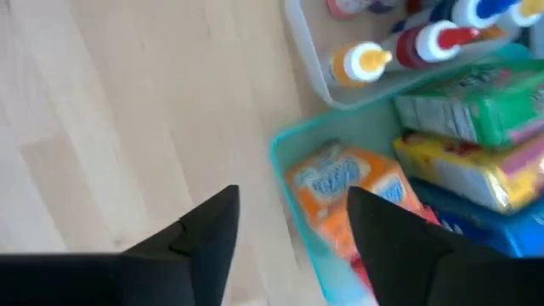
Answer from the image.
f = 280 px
Would moving the gripper 100 mm in its pointing direction leave it still before the yellow box at (495, 178)? Write 1 for yes and 0 for no.
0

Would moving the gripper 60 mm in its pointing direction leave it still before the small yellow bottle at (354, 67)? Write 1 for yes and 0 for no.
1

Would moving the gripper 60 mm in its pointing direction leave it still before the orange box at (342, 166)? Write 1 for yes and 0 for no.
1

